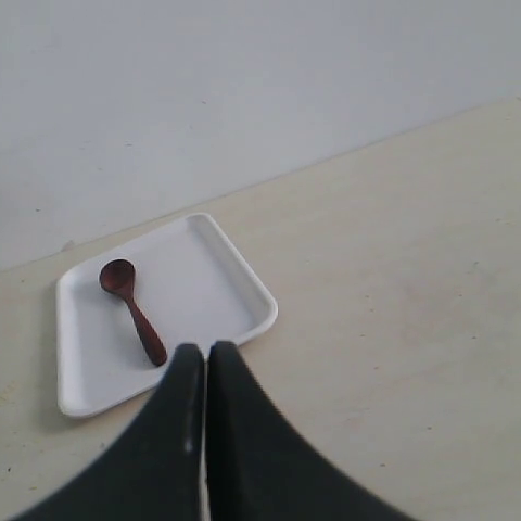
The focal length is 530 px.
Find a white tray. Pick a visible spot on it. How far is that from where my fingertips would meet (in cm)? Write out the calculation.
Where the fingertips would meet: at (206, 379), depth ~ 12.0 cm
White tray: at (200, 293), depth ~ 51.6 cm
Forward = object depth - fingertip depth = 51.6 - 12.0 = 39.6 cm
Right of the fingertips ~ -0.7 cm
Down from the fingertips ~ 2.2 cm
Total distance = sqrt(forward**2 + right**2 + down**2) = sqrt(39.6**2 + (-0.7)**2 + 2.2**2) = 39.7 cm
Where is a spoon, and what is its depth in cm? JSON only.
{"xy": [117, 276], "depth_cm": 57.2}
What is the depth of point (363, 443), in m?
0.324
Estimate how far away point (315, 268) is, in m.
0.490
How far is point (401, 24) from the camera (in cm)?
59.4
